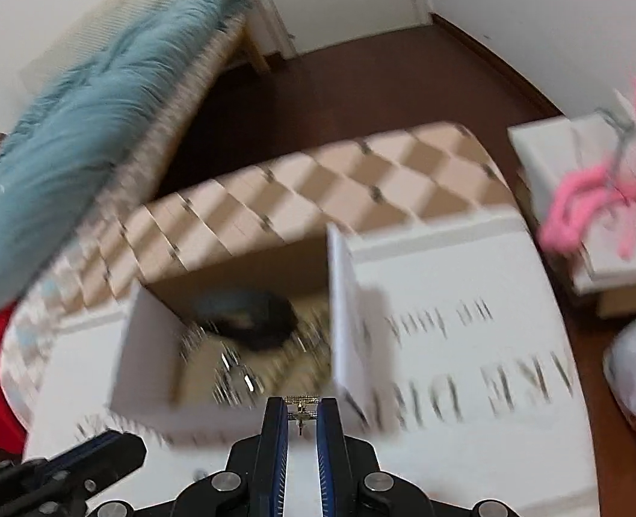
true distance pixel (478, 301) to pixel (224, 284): 8.0 inches
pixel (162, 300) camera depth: 12.3 inches
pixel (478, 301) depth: 10.3 inches
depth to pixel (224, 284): 11.7 inches
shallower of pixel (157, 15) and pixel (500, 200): pixel (500, 200)
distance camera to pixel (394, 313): 11.0 inches
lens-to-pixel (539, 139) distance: 26.9 inches
